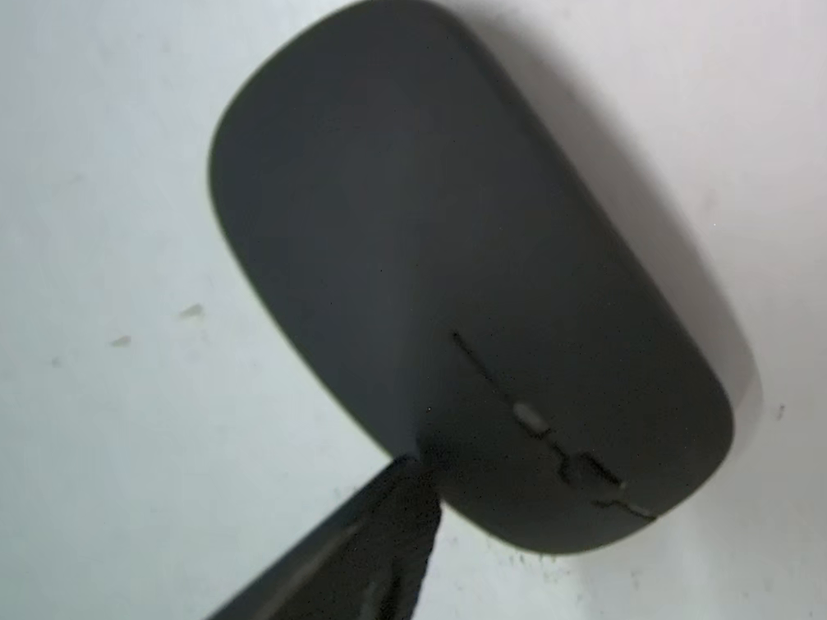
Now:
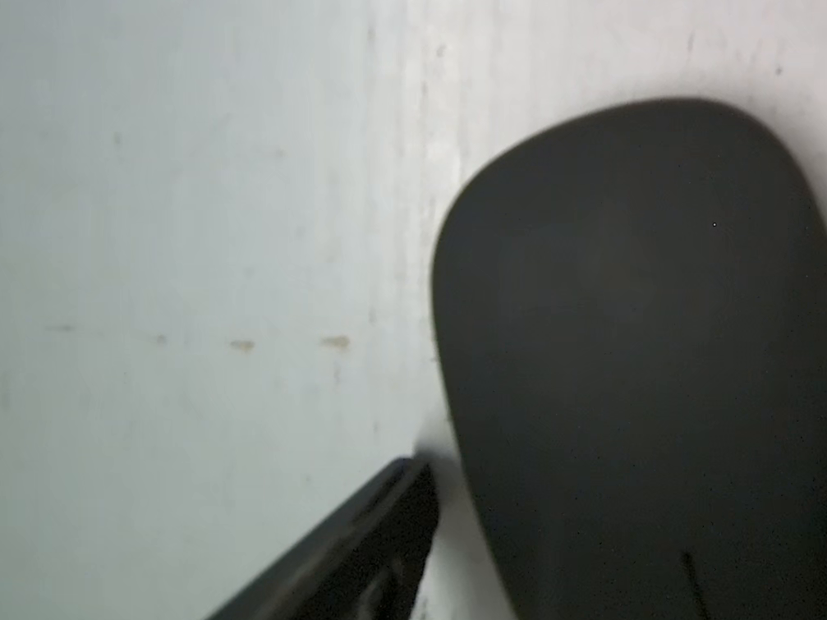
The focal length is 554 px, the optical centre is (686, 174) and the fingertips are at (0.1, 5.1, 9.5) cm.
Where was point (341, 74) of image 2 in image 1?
[100, 95]
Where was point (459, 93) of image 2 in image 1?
[195, 75]
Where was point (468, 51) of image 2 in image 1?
[188, 39]
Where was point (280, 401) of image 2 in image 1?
[171, 375]
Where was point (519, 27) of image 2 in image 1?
[219, 4]
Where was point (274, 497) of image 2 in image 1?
[201, 452]
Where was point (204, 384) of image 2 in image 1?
[107, 384]
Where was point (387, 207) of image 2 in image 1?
[183, 187]
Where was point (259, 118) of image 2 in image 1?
[55, 155]
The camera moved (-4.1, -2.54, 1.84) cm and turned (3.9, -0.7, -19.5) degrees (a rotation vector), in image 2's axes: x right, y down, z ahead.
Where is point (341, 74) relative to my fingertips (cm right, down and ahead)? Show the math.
Match in image 1: (100, 95)
Lens distortion: small
With the camera's turn undone = (100, 95) rotated by (-3.9, 0.7, 19.5) degrees = (176, -50)
Parallax in x = 176 - 341 = -165 px
Pixels from centre = 176 - 686 = -510 px
Depth = (focal length · move right - pixels from centre · move ahead) / parallax = (554 · (-4.1) - (-510) · 1.84) / (-165) = (-2271.4 - (-938.4)) / (-165) = -1333 / (-165) = 8.1 cm
Right of the camera = (x - centre x) · depth / focal length = (341 - 686) · 8.1 / 554 = -5.0 cm
Down from the camera = (y - centre y) · depth / focal length = (74 - 174) · 8.1 / 554 = -1.5 cm
Offset = (right, down, depth) - fingertips = (-5.0, -1.5, 8.1) - (0.1, 5.1, 9.5) = (-5.1, -6.6, -1.4) cm
Is that point where the fingertips would close? no
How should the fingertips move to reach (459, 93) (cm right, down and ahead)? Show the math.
Match in image 1: (195, 75)
Lens distortion: small
With the camera's turn undone = (195, 75) rotated by (-3.9, 0.7, 19.5) degrees = (269, -38)
Parallax in x = 269 - 459 = -190 px
Pixels from centre = 269 - 686 = -417 px
Depth = (focal length · move right - pixels from centre · move ahead) / parallax = (554 · (-4.1) - (-417) · 1.84) / (-190) = (-2271.4 - (-767.28)) / (-190) = -1504.12 / (-190) = 7.9 cm
Right of the camera = (x - centre x) · depth / focal length = (459 - 686) · 7.9 / 554 = -3.2 cm
Down from the camera = (y - centre y) · depth / focal length = (93 - 174) · 7.9 / 554 = -1.2 cm
Offset = (right, down, depth) - fingertips = (-3.2, -1.2, 7.9) - (0.1, 5.1, 9.5) = (-3.3, -6.3, -1.6) cm
Is that point where the fingertips would close? no
